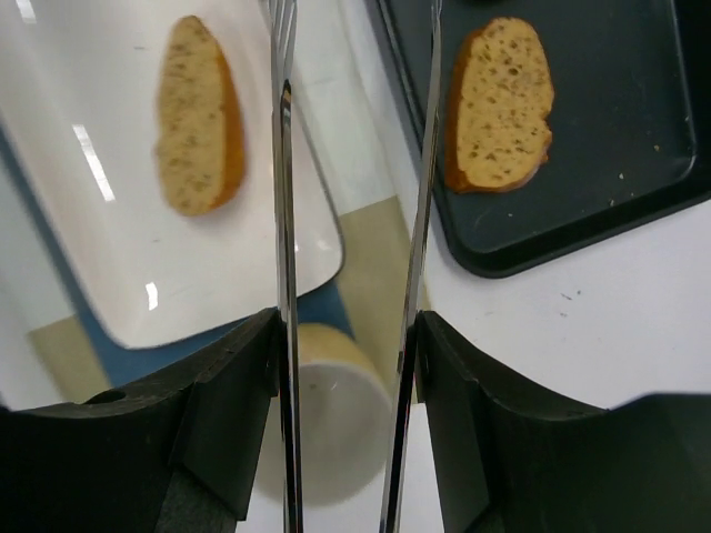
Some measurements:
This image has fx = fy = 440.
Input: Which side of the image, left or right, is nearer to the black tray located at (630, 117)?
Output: right
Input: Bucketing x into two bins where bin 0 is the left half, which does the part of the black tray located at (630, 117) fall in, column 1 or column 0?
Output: column 1
